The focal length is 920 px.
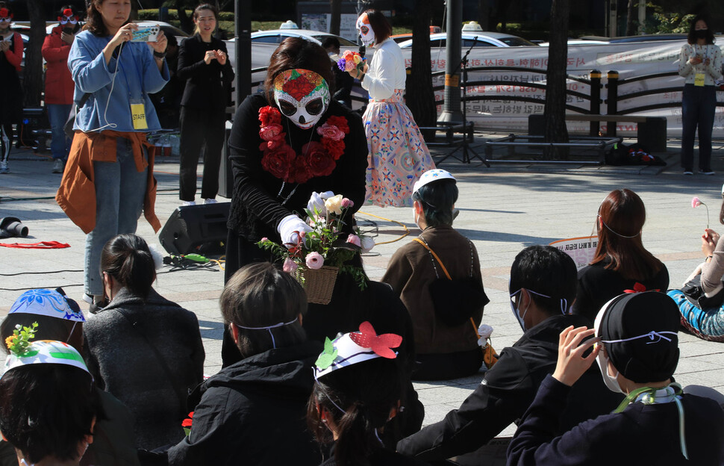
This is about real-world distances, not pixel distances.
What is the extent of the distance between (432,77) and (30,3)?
7702 mm

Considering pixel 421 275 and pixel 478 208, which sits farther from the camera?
pixel 478 208

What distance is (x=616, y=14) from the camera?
32.9m

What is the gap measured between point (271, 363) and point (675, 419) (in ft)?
3.82

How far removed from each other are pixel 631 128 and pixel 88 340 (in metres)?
15.2

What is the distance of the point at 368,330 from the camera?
2406mm

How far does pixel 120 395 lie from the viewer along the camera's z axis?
11.3 ft

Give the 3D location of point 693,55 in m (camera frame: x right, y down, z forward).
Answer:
(4.31, -2.30, 11.94)

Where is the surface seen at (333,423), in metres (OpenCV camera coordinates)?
(-0.07, 0.48, 2.35)

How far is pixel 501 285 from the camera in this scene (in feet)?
22.1

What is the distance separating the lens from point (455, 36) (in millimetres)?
16328

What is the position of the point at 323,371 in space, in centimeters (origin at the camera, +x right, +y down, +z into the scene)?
(-10, 36, 238)

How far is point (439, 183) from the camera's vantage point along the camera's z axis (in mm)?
4836

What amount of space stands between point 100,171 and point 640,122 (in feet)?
36.9

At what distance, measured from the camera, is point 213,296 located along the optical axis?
6.49 m

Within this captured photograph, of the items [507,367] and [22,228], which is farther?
[22,228]

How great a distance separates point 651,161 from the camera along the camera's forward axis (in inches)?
543

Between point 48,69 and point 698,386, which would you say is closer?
point 698,386

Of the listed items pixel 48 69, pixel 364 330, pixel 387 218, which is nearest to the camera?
pixel 364 330

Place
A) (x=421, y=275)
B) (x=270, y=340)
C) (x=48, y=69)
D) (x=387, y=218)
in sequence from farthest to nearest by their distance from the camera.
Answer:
(x=48, y=69), (x=387, y=218), (x=421, y=275), (x=270, y=340)

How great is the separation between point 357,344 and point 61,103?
11031mm

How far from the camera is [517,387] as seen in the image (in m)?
3.24

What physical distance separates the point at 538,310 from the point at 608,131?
43.9ft
